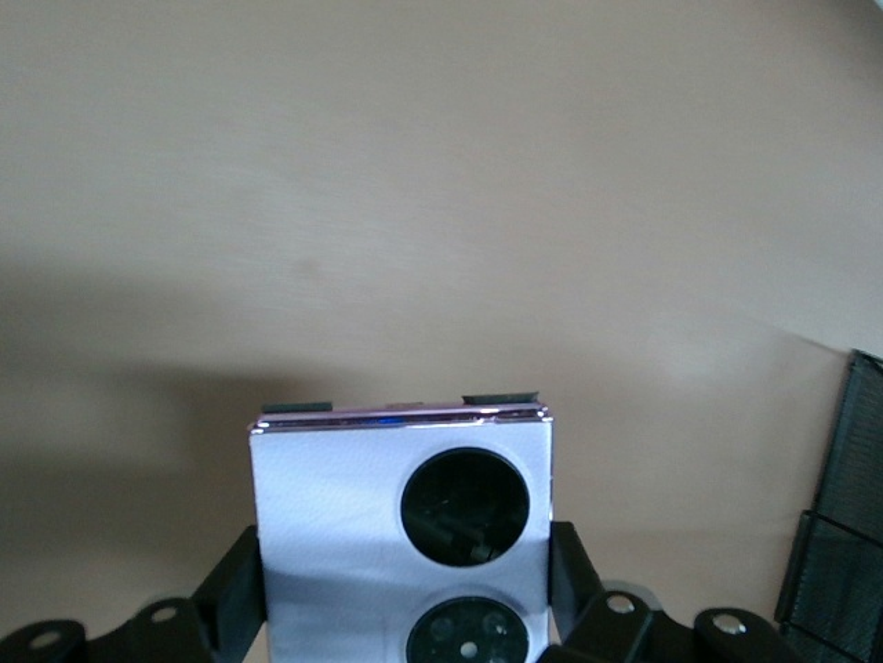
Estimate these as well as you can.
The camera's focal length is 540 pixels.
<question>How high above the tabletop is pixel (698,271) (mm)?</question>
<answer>approx. 0 mm</answer>
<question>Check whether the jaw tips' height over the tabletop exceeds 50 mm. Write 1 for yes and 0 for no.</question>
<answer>1</answer>
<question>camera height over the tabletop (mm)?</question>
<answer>approx. 223 mm</answer>
